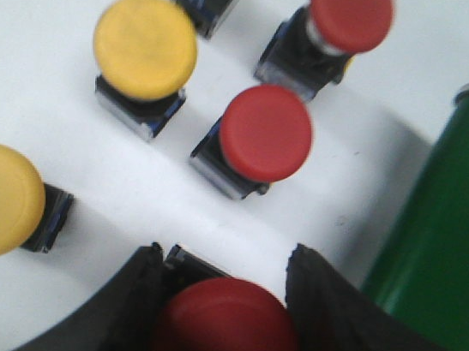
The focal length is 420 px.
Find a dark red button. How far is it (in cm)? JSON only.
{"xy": [224, 340], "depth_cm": 10.3}
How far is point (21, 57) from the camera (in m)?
0.218
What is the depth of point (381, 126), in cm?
26.3
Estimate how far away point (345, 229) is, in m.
0.249
